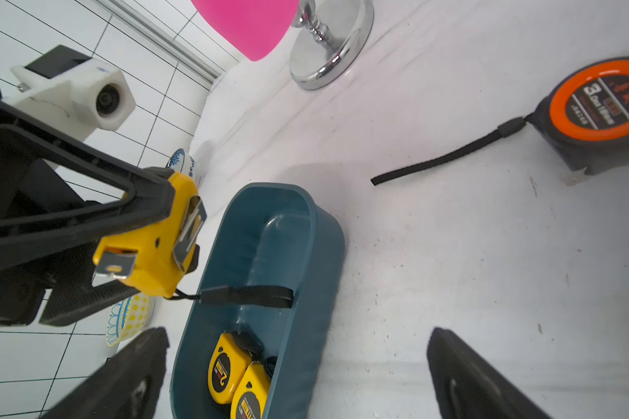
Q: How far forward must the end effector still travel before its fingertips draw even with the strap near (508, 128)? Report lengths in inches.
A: about 5.7 inches
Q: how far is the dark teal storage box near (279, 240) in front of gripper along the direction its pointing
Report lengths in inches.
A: about 8.9 inches
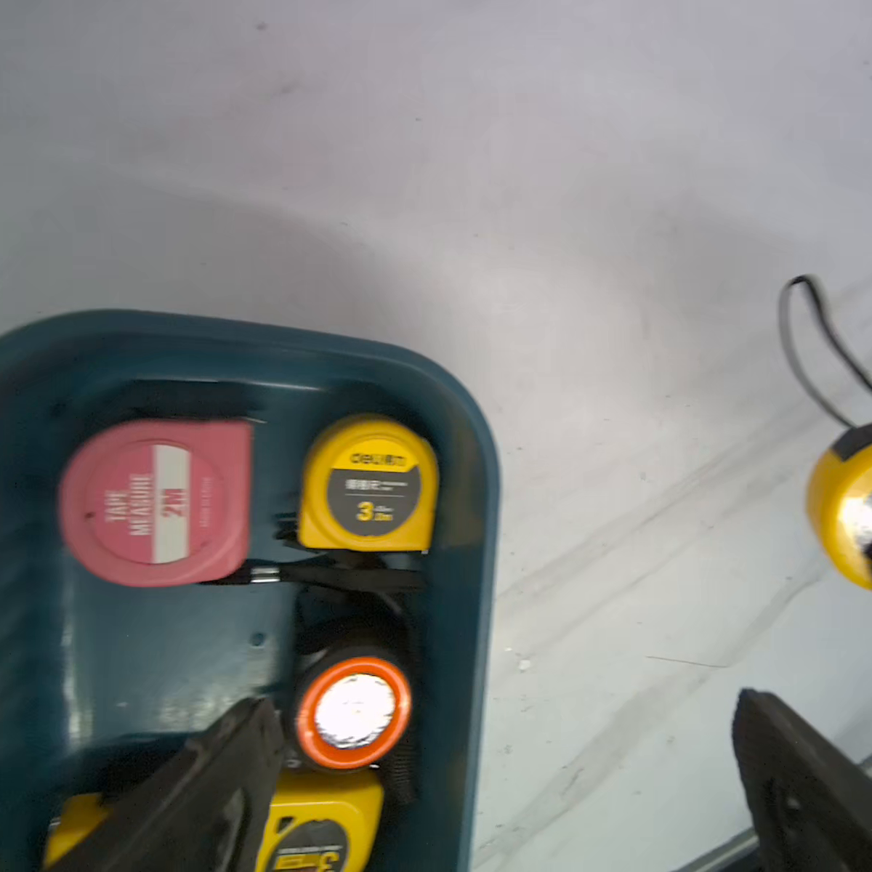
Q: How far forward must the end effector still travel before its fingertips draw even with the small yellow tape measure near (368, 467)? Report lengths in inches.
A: about 4.4 inches
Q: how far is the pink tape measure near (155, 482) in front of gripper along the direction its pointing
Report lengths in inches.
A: about 3.3 inches
